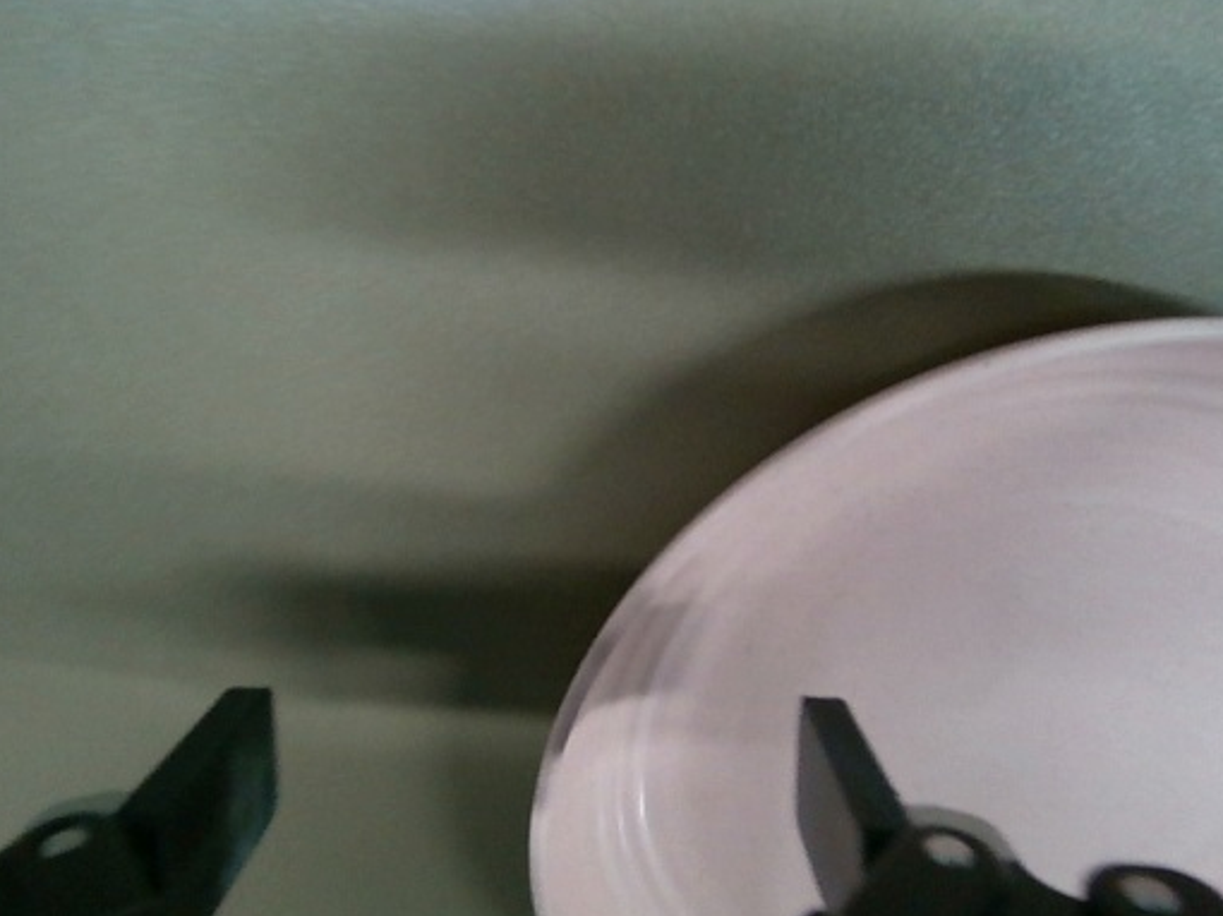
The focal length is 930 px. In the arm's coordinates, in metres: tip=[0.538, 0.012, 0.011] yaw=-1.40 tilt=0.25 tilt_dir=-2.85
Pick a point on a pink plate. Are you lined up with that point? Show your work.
Pink plate: pixel (1068, 631)
Going straight down, the gripper lands at: (539, 686)
Offset right in the picture: about 0.104 m
Offset up in the picture: about 0.008 m
Picture right, in the arm's axes = (cos(yaw), sin(yaw)) = (cos(-1.40), sin(-1.40)) = (0.170, -0.985)
Picture up, in the arm's axes = (-sin(yaw), cos(yaw)) = (0.985, 0.170)
Move = offset right * picture right + offset up * picture up = 0.104 * (0.170, -0.985) + 0.008 * (0.985, 0.170) = (0.026, -0.101) m
New position = tip + move = (0.538, 0.012) + (0.026, -0.101) = (0.564, -0.089) m
Length of the move = sqrt(0.026^2 + (-0.101)^2) = 0.104 m
Lined up (within 0.02 m)? 0.104 >= 0.02, so no
